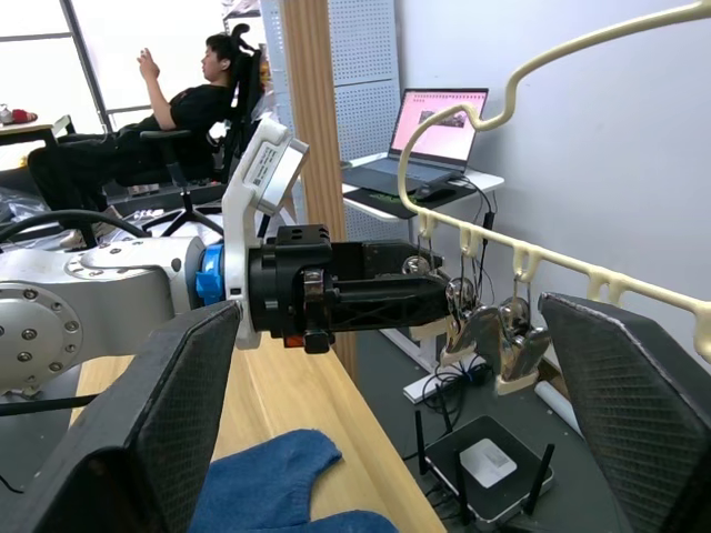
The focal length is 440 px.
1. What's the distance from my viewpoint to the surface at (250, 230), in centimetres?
The depth is 21.2 cm.
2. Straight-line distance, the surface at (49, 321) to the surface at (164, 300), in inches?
The distance is about 2.0 in.
